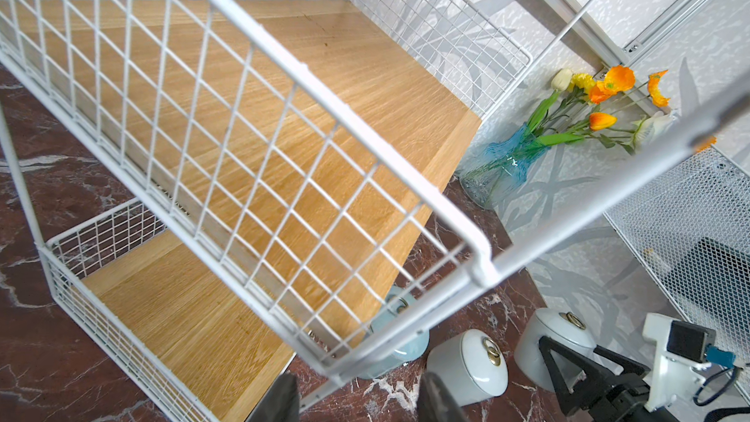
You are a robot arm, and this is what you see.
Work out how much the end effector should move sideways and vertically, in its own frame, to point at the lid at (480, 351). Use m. Move 0.149 m to the right and 0.221 m down.
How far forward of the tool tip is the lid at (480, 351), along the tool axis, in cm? Looks like 20.1 cm.
